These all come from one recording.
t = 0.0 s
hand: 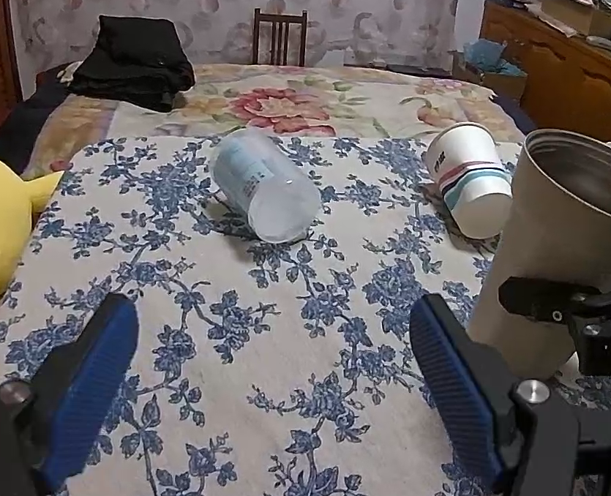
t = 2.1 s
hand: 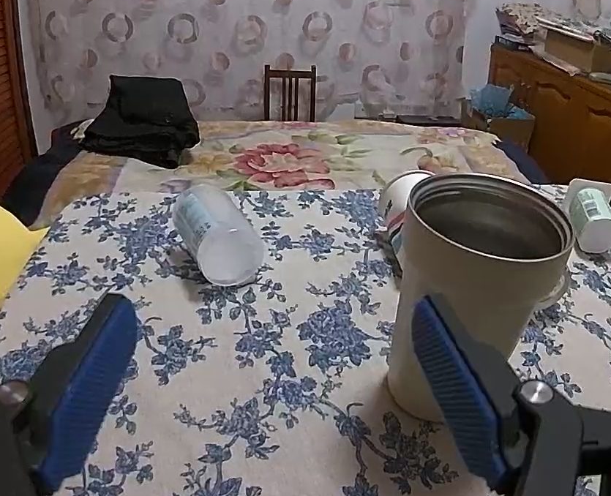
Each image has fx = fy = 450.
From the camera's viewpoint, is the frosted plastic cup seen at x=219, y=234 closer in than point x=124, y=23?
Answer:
Yes.
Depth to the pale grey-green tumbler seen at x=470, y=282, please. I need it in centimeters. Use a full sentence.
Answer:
The camera sees the pale grey-green tumbler seen at x=470, y=282 at a depth of 18.9 centimetres.
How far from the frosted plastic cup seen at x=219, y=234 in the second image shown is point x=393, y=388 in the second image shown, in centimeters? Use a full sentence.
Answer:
The straight-line distance between point x=393, y=388 in the second image shown and the frosted plastic cup seen at x=219, y=234 in the second image shown is 17.4 centimetres.
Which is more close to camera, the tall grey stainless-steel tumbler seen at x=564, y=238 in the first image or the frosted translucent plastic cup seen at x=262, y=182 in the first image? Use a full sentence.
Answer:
Between the frosted translucent plastic cup seen at x=262, y=182 in the first image and the tall grey stainless-steel tumbler seen at x=564, y=238 in the first image, the nearer to the camera turns out to be the tall grey stainless-steel tumbler.
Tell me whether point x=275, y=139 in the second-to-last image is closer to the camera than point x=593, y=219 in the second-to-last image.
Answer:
No.
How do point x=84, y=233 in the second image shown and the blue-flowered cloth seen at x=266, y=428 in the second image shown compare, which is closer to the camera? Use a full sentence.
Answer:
In the comparison between point x=84, y=233 in the second image shown and the blue-flowered cloth seen at x=266, y=428 in the second image shown, the closer to the camera is the blue-flowered cloth seen at x=266, y=428 in the second image shown.
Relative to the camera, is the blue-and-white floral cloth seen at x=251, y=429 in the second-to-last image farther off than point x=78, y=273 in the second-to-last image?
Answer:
No.
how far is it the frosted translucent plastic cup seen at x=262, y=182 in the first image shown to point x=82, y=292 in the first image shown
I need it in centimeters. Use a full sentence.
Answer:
The frosted translucent plastic cup seen at x=262, y=182 in the first image shown and point x=82, y=292 in the first image shown are 14.3 centimetres apart.
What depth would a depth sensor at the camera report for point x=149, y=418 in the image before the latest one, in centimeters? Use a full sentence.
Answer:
The distance from the camera to point x=149, y=418 in the image before the latest one comes out to 21.3 centimetres.
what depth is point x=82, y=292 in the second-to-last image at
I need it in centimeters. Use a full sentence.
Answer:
As far as I can tell, point x=82, y=292 in the second-to-last image is 27.1 centimetres from the camera.
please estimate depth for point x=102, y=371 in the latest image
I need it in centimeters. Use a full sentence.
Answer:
The camera is separated from point x=102, y=371 in the latest image by 9.1 centimetres.
